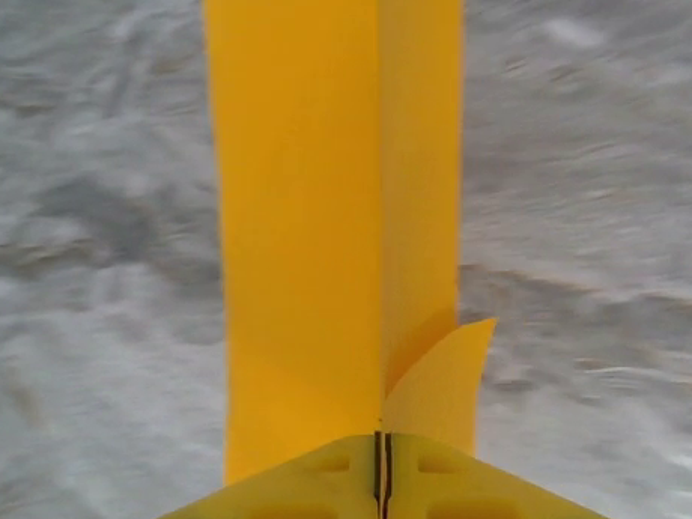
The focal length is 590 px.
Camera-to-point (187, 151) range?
0.353 metres.
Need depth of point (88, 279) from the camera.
0.354 metres.
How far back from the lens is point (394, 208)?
0.306 metres.
